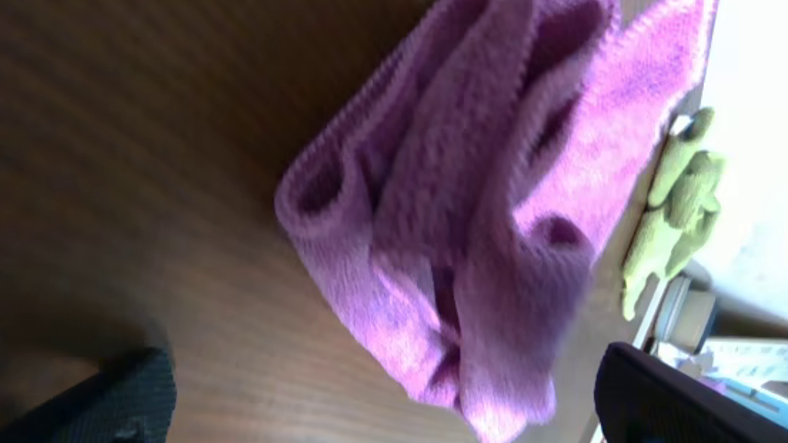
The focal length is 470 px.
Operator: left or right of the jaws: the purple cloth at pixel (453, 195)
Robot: right
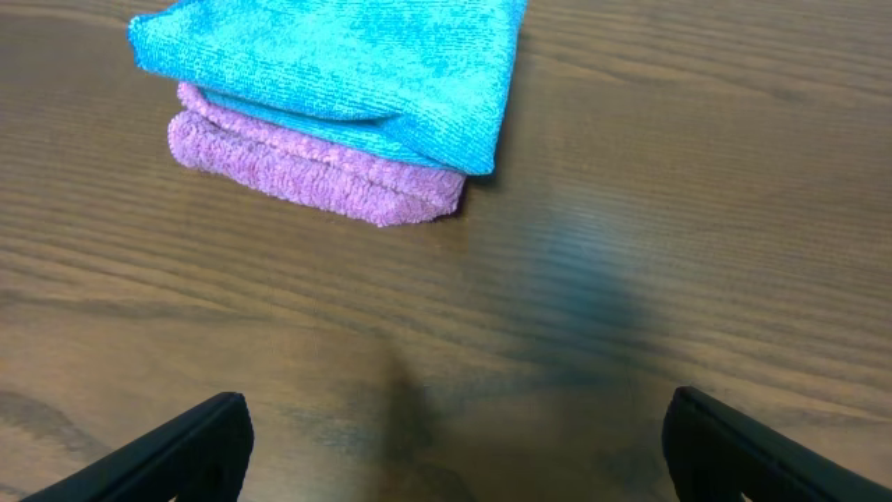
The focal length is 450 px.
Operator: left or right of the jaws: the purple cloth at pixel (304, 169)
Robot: left
